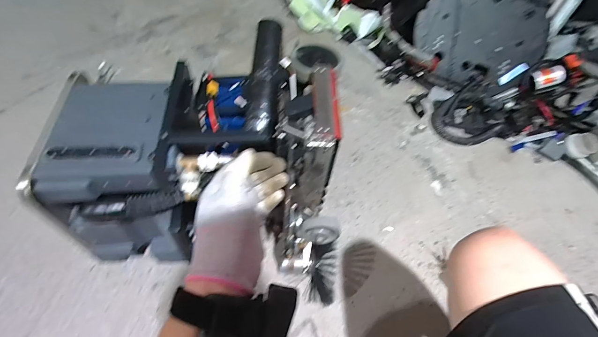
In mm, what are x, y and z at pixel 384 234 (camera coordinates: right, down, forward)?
(276, 214, 958)

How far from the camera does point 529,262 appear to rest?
0.360 metres

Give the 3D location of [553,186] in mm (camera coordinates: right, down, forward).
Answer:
(995, 69, 1158)

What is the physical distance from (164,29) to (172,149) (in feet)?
3.723

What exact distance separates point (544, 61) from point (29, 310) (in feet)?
6.394

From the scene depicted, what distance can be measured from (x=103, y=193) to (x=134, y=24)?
134.5 centimetres

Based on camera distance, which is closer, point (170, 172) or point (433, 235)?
point (170, 172)

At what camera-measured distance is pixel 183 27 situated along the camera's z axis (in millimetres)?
1510

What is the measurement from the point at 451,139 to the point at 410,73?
0.397 m

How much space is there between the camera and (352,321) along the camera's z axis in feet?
2.605

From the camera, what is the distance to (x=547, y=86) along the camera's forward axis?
1198mm

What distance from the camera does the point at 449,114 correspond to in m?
1.267

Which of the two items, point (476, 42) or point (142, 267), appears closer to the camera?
point (142, 267)

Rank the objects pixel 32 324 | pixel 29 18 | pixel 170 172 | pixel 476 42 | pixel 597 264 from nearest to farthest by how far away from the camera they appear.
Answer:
pixel 170 172 < pixel 32 324 < pixel 597 264 < pixel 476 42 < pixel 29 18

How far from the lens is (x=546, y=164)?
3.861 ft

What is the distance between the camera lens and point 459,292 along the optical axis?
388mm

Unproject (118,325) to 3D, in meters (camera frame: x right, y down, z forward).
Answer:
(-0.455, 0.395, 0.749)

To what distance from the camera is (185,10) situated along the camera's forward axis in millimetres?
1524

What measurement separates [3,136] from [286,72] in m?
1.307

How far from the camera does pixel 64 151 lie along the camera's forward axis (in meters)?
0.555

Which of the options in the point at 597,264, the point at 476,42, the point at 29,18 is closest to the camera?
the point at 597,264

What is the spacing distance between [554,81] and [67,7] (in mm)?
2305

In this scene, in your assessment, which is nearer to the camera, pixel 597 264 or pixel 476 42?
pixel 597 264
